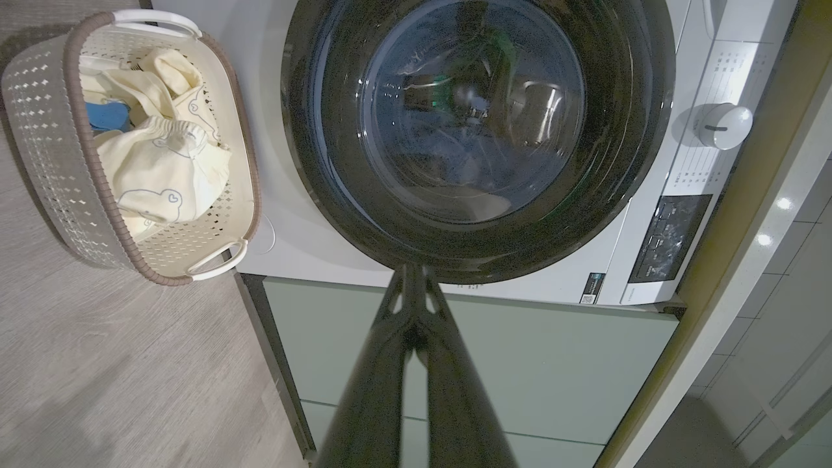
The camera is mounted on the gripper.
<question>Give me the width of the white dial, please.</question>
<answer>6.3 centimetres</answer>
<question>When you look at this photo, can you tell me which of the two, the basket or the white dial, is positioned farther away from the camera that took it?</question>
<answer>the white dial</answer>
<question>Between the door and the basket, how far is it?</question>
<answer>46.4 centimetres</answer>
